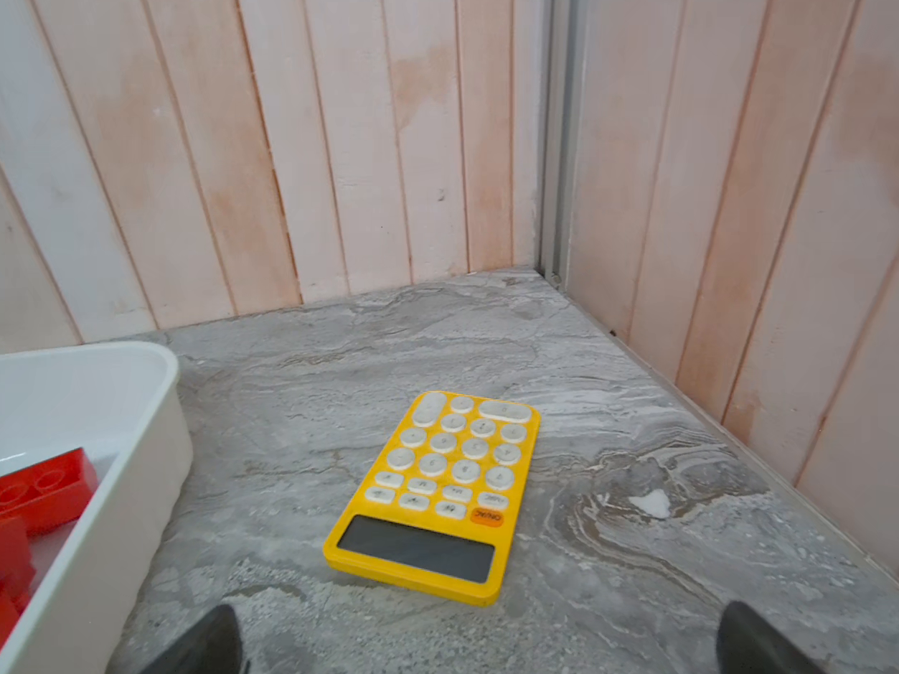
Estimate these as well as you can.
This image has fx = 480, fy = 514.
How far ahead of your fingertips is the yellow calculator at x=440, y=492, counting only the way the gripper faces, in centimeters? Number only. 13.7
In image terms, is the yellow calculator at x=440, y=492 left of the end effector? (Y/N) Y
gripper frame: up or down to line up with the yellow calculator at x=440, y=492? down
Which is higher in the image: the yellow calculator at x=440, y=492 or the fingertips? the yellow calculator at x=440, y=492
